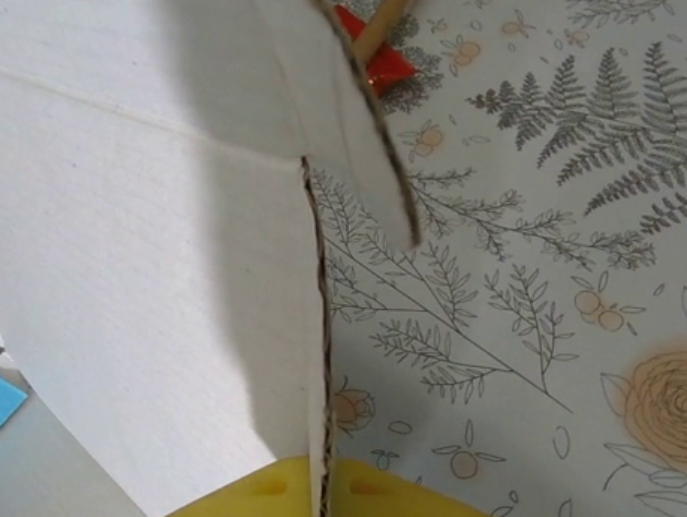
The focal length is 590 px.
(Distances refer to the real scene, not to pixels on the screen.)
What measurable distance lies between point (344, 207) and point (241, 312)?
189mm

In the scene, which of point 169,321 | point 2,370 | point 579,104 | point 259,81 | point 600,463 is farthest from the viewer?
point 579,104

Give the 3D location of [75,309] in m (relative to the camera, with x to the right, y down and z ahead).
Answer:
(-0.069, 0.013, 0.146)

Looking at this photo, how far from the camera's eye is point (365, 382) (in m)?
0.228

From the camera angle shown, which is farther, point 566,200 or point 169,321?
point 566,200

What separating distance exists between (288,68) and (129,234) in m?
0.059

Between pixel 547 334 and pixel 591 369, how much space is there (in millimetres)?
19

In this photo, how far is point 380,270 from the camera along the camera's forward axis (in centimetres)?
25.2

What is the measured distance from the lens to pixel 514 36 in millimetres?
304

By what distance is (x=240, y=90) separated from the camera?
64 mm

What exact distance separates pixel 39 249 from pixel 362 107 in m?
0.124

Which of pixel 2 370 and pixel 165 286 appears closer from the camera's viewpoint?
pixel 165 286

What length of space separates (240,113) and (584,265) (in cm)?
19.9

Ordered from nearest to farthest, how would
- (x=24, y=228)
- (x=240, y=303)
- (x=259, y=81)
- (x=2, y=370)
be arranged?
(x=259, y=81) < (x=240, y=303) < (x=24, y=228) < (x=2, y=370)

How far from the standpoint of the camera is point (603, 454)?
19.9cm

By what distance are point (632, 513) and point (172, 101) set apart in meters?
0.190

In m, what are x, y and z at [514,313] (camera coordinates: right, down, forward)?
(0.066, 0.021, 0.230)

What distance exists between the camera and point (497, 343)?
0.739 ft

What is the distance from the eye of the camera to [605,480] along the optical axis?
0.638 ft

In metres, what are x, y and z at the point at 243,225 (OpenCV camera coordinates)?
(-0.013, -0.004, 0.077)

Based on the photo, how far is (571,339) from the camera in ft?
0.722

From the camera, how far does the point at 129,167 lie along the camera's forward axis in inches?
3.64
